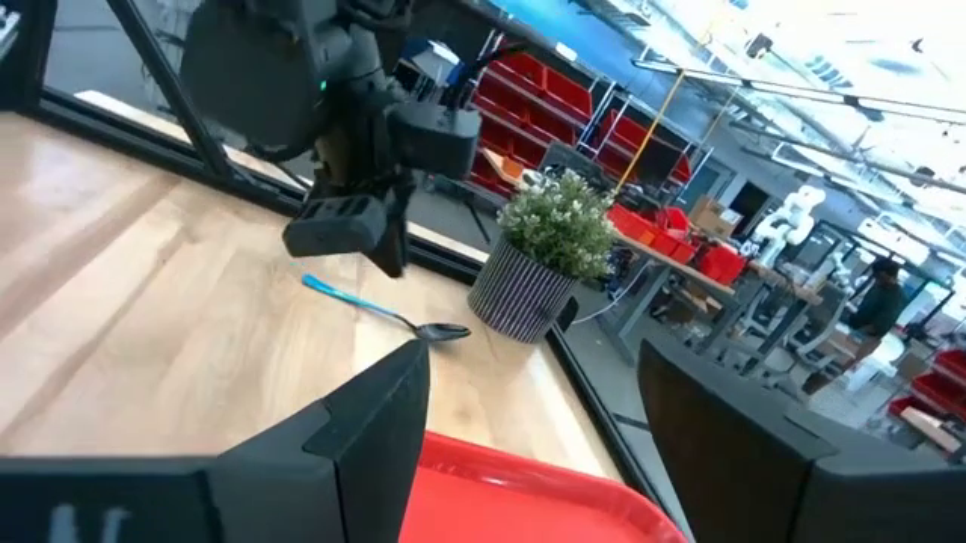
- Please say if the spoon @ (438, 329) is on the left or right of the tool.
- It's left for the spoon @ (438, 329).
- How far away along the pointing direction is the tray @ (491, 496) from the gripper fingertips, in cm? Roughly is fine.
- Around 20 centimetres forward.
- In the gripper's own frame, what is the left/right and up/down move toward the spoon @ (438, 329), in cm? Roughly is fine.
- It's 6 centimetres left and 20 centimetres down in the gripper's frame.
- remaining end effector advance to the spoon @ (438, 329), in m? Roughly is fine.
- 0.39 metres forward.
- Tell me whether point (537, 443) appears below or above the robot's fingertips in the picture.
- Point (537, 443) appears below the robot's fingertips in the picture.
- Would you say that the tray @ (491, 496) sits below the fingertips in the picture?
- Yes.
